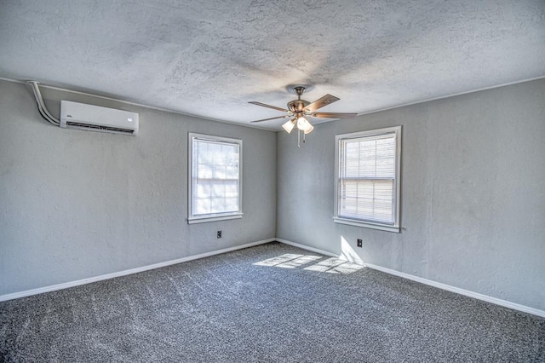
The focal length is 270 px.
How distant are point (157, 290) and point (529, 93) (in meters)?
4.61

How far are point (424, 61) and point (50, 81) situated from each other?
381 cm

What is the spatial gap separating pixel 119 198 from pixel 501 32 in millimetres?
4284

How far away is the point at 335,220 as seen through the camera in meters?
4.55

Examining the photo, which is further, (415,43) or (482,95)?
(482,95)

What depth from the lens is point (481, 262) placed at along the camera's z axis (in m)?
3.04

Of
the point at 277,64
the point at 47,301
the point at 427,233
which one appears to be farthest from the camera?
the point at 427,233

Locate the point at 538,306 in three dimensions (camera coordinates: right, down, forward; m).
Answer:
(2.68, 1.26, 2.69)

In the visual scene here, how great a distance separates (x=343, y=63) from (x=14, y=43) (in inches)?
106

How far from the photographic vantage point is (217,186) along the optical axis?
4.74 meters

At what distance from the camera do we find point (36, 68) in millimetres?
2578

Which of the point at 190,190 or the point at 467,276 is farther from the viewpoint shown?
the point at 190,190

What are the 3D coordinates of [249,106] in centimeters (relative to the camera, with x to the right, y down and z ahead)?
(-34, -108, 387)

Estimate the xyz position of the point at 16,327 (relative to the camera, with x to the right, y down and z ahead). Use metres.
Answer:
(-2.28, 1.30, 2.38)

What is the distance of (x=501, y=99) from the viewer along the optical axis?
9.57 feet

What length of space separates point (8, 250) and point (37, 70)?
1.96m

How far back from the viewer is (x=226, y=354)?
2.08 m

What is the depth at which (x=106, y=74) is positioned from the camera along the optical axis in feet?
8.95

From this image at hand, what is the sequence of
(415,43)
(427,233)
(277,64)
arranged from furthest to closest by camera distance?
(427,233) > (277,64) > (415,43)

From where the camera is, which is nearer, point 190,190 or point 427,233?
point 427,233

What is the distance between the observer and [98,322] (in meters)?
2.49

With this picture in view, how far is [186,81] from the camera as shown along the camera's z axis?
2.88 metres

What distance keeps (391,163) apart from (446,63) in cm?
168
